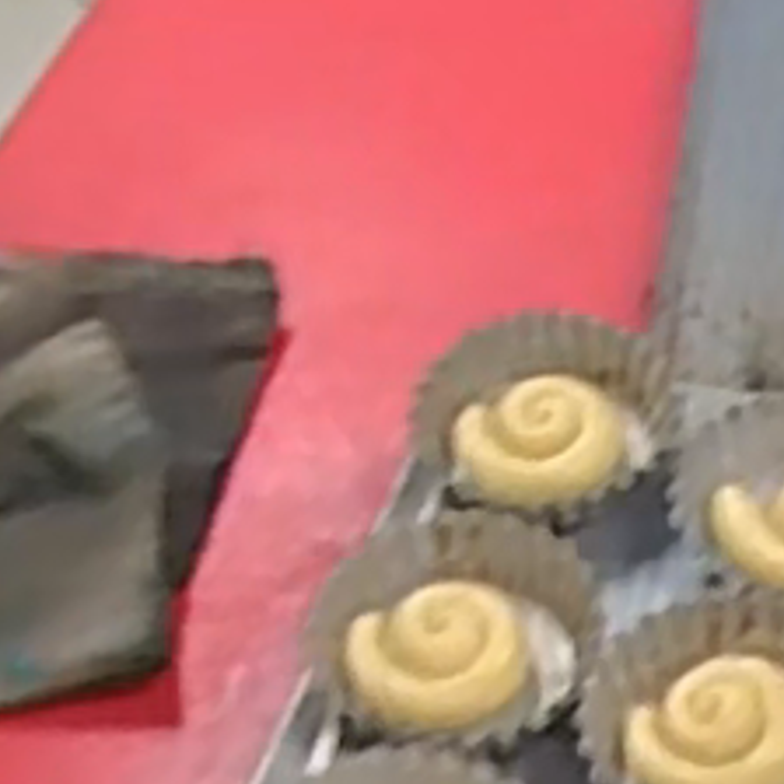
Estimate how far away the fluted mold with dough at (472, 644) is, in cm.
67.8
